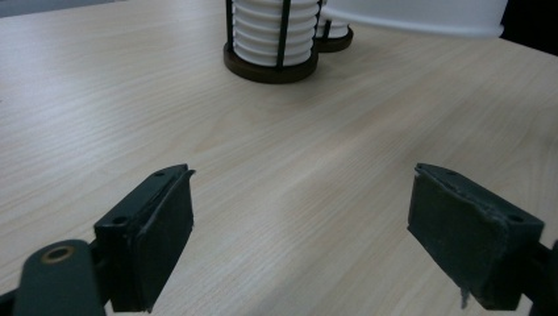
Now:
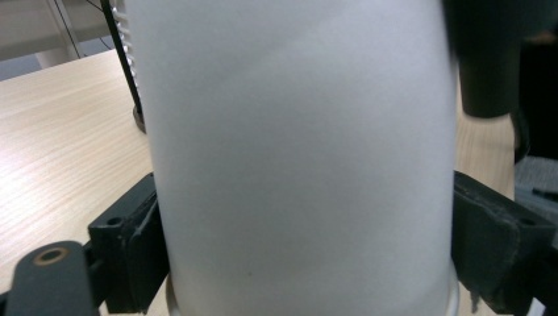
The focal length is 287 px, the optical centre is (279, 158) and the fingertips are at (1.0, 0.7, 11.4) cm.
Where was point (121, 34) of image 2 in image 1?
out of view
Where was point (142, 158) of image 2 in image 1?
[227, 95]
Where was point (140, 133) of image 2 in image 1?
[227, 71]
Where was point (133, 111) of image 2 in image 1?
[223, 48]
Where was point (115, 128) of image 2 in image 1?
[201, 63]
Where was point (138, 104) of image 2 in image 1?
[231, 42]
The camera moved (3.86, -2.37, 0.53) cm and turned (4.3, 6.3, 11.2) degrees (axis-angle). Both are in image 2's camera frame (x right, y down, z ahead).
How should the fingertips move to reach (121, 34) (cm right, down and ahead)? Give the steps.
Same point in image 1: out of view, so can't triangulate
Estimated depth ≈ 25.0 cm
Right of the camera ≈ -13.9 cm
Down from the camera ≈ -10.9 cm
Offset = (right, down, depth) - fingertips = (-13.9, -10.9, 25.0) - (1.0, 0.7, 11.4) = (-14.9, -11.6, 13.6) cm
Would the fingertips close on that exact spot? no
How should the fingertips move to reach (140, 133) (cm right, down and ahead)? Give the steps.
Same point in image 1: (227, 71)
Lens distortion: small
With the camera's turn undone = (227, 71) rotated by (-4.3, -6.3, -11.2) degrees = (181, 107)
Shift in x = 181 - 140 = 41 px
Pixels from centre = 181 - 279 = -98 px
Depth = (focal length × move right - pixels from centre × move ahead) / shift = (287 × 3.86 - (-98) × 0.53) / 41 = (1107.82 - (-51.94)) / 41 = 1159.76 / 41 = 28.3 cm
Right of the camera = (x - centre x) × depth / focal length = (140 - 279) × 28.3 / 287 = -13.7 cm
Down from the camera = (y - centre y) × depth / focal length = (133 - 158) × 28.3 / 287 = -2.5 cm
Offset = (right, down, depth) - fingertips = (-13.7, -2.5, 28.3) - (1.0, 0.7, 11.4) = (-14.7, -3.2, 16.9) cm
Would the fingertips close on that exact spot? no
